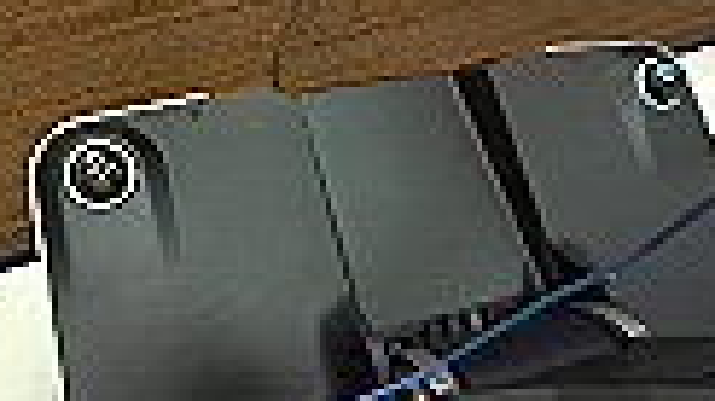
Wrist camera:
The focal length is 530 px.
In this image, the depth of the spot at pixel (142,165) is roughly 42.5 centimetres.
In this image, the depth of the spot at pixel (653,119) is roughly 58.0 centimetres.
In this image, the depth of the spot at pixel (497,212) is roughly 52.9 centimetres.
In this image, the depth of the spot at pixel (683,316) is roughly 52.8 centimetres.
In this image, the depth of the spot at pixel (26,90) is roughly 64.9 centimetres.
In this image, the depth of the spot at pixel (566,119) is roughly 55.3 centimetres.
